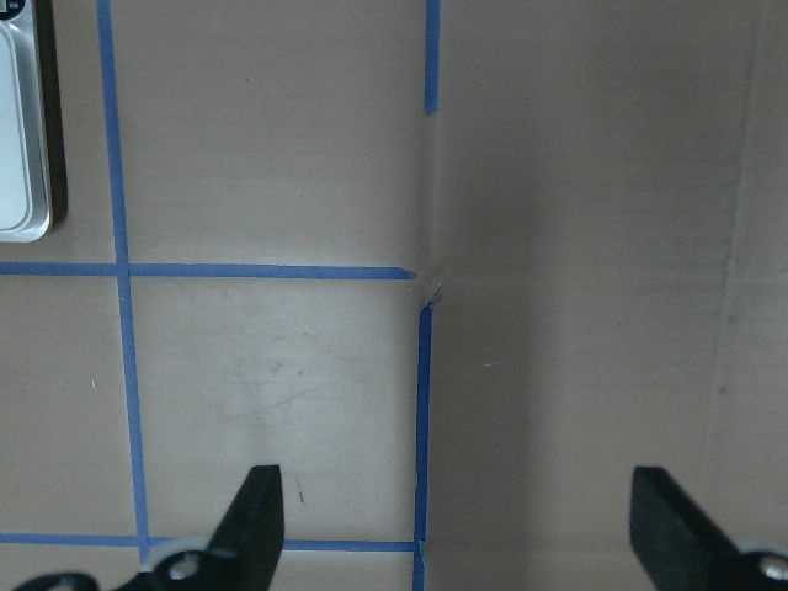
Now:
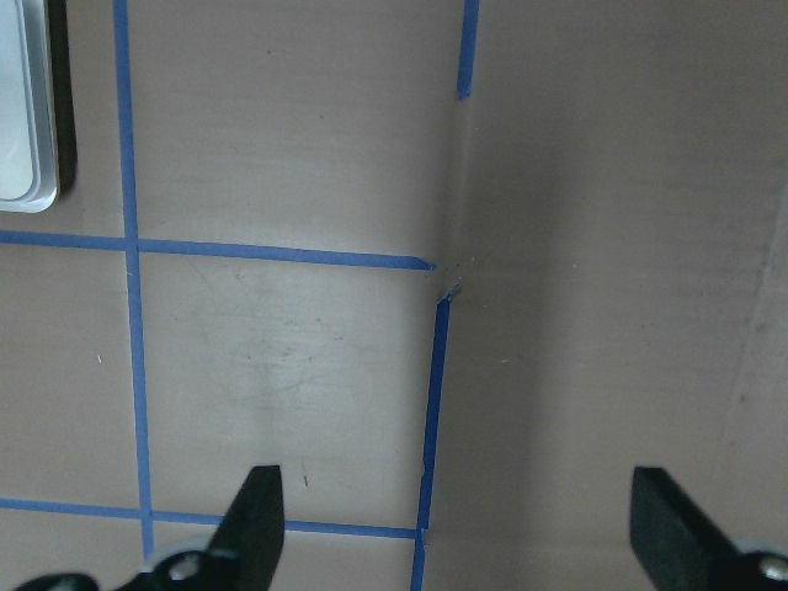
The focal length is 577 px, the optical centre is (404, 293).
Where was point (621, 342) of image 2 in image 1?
[600, 340]
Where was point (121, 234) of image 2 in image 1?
[112, 260]
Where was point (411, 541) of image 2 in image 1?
[410, 554]
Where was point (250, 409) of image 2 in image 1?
[243, 427]
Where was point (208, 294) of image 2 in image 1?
[198, 314]
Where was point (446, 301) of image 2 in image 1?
[427, 308]
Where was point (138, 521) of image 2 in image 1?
[135, 548]
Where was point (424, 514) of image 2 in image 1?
[420, 525]
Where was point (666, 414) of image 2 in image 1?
[650, 409]
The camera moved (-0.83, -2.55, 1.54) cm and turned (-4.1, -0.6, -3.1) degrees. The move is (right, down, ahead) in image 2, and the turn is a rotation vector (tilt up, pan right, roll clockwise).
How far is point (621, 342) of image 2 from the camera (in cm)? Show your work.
Same point in image 1: (600, 340)
Lens distortion: small
Corrected for the turn = (600, 340) rotated by (4.1, 0.6, 3.1) degrees = (604, 309)
Shift in y = 309 - 342 = -33 px
Pixels from centre = 309 - 293 = 16 px
Depth = (focal length · move down - pixels from centre · move ahead) / shift = (577 · (-2.55) - 16 · 1.54) / (-33) = (-1471.35 - 24.64) / (-33) = -1495.99 / (-33) = 45.3 cm
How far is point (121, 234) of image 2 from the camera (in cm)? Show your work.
Same point in image 1: (112, 260)
Lens distortion: small
Corrected for the turn = (112, 260) rotated by (4.1, 0.6, 3.1) degrees = (121, 203)
Shift in y = 203 - 234 = -31 px
Pixels from centre = 203 - 293 = -90 px
Depth = (focal length · move down - pixels from centre · move ahead) / shift = (577 · (-2.55) - (-90) · 1.54) / (-31) = (-1471.35 - (-138.6)) / (-31) = -1332.75 / (-31) = 43.0 cm
